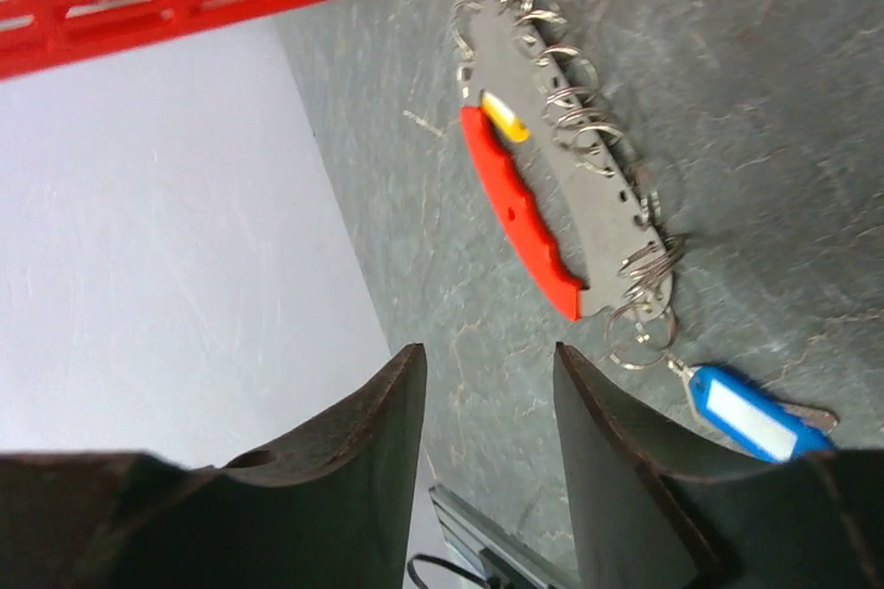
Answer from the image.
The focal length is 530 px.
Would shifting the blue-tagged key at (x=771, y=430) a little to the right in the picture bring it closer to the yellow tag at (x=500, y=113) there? No.
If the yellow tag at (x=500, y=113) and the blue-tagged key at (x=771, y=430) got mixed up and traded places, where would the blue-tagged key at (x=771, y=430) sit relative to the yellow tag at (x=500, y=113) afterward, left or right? Left.
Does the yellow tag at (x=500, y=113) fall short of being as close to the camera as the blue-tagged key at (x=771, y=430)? Yes.
